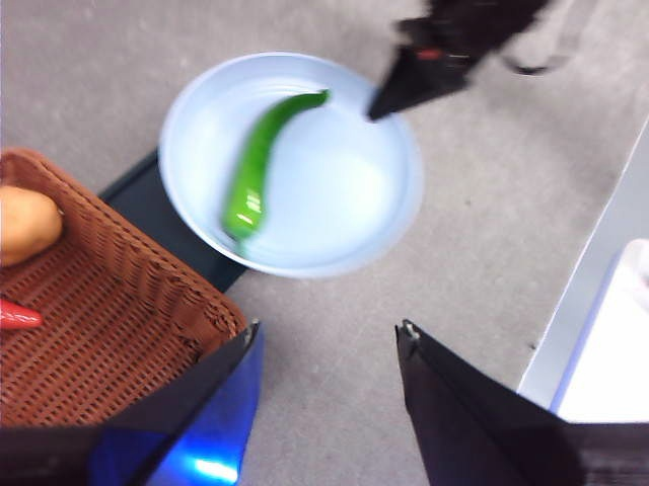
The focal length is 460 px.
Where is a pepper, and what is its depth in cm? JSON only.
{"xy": [16, 316], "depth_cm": 37.3}
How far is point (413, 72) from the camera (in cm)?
35.5
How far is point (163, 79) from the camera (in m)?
0.547
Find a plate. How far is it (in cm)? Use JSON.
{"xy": [346, 177], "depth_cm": 46.5}
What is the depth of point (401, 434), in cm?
38.9
